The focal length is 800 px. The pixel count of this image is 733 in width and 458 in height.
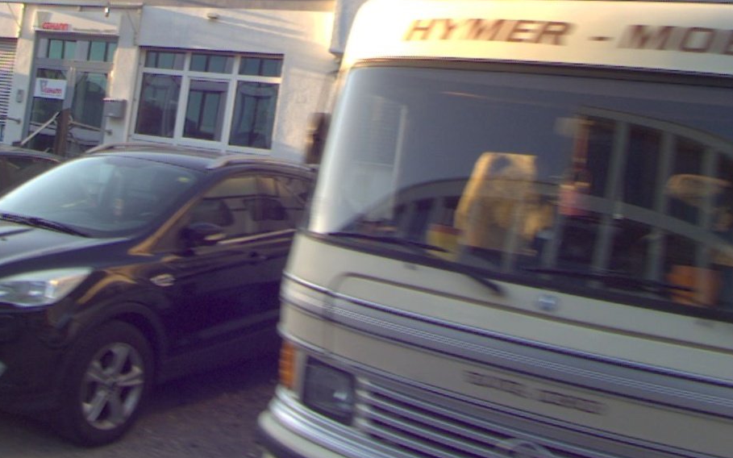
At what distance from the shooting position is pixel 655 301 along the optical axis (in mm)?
2681

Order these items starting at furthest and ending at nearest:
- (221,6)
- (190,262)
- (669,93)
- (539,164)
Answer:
(221,6), (190,262), (539,164), (669,93)

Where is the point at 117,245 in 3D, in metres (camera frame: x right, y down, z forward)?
(-1.43, 0.10, 4.41)

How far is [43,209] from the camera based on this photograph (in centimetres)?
497

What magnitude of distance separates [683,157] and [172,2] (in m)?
11.4

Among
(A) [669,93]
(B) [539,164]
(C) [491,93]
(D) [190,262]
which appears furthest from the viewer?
(D) [190,262]

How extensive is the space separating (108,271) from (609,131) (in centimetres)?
260

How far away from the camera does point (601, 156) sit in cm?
768

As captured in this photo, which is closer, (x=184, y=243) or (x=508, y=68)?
(x=508, y=68)

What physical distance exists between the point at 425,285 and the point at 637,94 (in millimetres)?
1034

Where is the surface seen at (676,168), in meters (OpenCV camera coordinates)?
(1.58, -0.31, 4.42)

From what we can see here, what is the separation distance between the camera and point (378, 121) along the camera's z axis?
4.15m

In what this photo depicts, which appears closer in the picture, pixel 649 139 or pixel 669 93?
pixel 669 93

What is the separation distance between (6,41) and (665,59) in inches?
593

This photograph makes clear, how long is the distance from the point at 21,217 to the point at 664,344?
12.8ft

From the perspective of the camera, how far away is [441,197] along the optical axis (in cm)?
548

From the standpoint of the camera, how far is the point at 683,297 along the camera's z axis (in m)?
2.69

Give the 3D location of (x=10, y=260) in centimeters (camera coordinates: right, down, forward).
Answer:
(-186, 16, 397)

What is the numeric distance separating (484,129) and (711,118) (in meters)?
1.73

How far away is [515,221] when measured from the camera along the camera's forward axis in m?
4.46

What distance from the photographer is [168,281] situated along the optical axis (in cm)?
456

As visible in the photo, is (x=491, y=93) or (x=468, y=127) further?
(x=468, y=127)

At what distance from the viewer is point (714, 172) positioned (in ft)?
14.3
